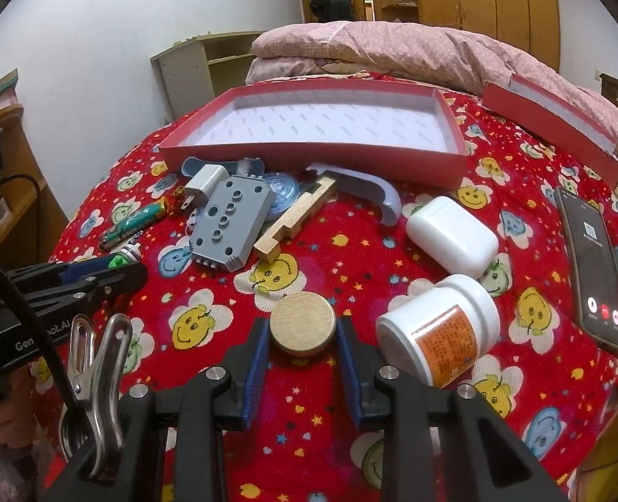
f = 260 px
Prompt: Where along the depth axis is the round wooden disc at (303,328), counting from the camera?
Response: Roughly 11.4 centimeters

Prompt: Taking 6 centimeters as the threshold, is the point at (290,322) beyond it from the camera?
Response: Yes

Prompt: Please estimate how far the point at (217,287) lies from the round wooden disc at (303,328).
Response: Roughly 6.3 centimeters

